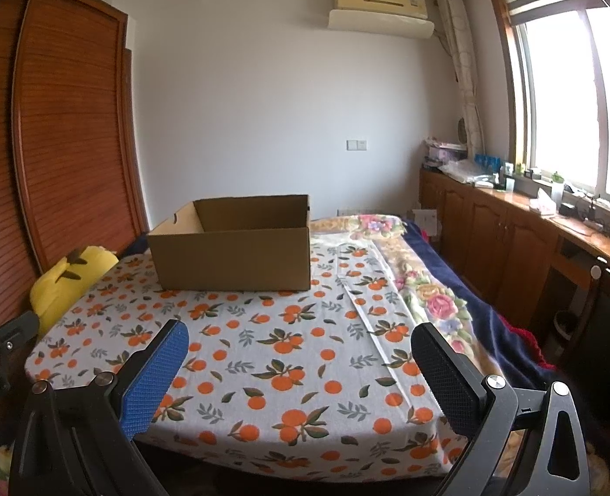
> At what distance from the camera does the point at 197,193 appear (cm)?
219.6 centimeters
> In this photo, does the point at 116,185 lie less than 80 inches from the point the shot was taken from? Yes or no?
yes
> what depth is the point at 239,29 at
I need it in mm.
1623 millimeters
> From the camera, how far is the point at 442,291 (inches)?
34.0 inches
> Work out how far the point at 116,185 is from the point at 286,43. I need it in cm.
168.6 centimeters
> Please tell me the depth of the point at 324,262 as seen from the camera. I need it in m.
0.583 meters
